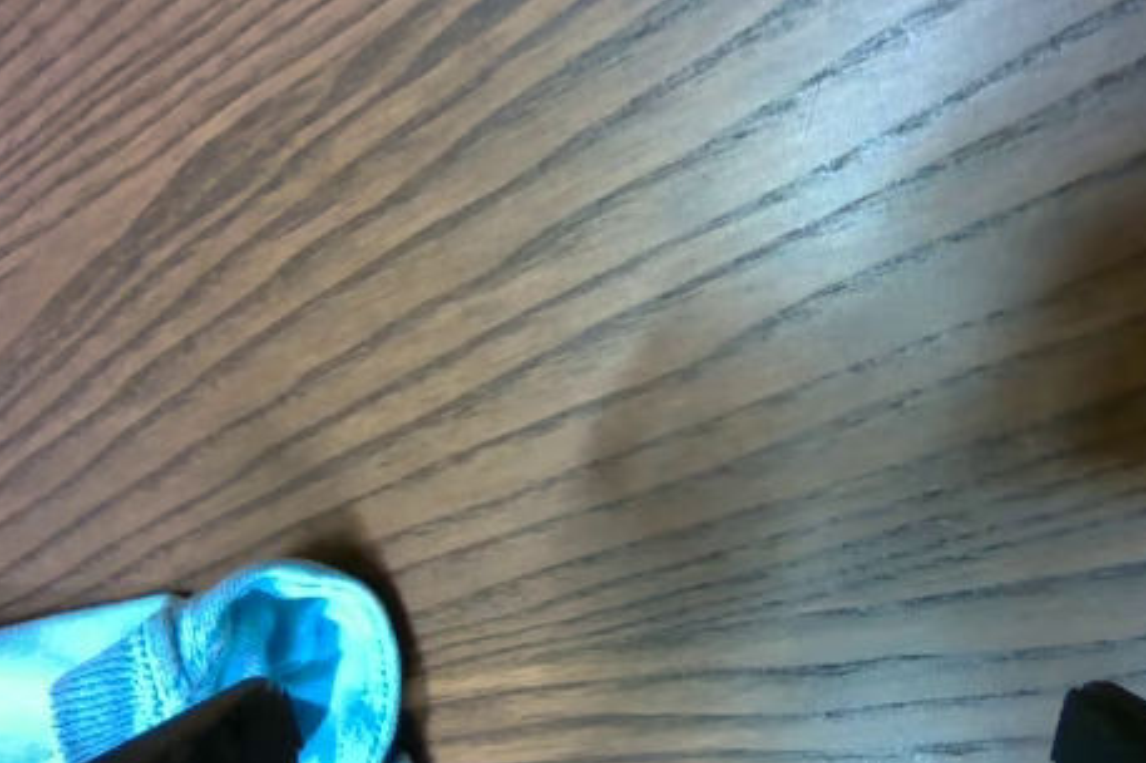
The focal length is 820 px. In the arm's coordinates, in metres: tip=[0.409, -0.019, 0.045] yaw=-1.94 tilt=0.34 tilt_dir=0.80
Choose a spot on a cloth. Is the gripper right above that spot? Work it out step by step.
Cloth: at (16, 701)
Where the gripper would land: (768, 542)
Error right in the image ≈ -0.193 m
Error up in the image ≈ -0.068 m
Image right, in the arm's axes = (cos(yaw), sin(yaw)) = (cos(-1.94), sin(-1.94)) = (-0.361, -0.933)
Image up, in the arm's axes = (-sin(yaw), cos(yaw)) = (0.933, -0.361)
Move = error right × image right + error up × image up = -0.193 × (-0.361, -0.933) + (-0.068) × (0.933, -0.361) = (0.006, 0.205) m
Goal = tip + move = (0.409, -0.019) + (0.006, 0.205) = (0.415, 0.186) m
Distance to move = √(0.006² + 0.205²) = 0.205 m
Lined up (within 0.02 m)? 0.205 ≥ 0.02, so no
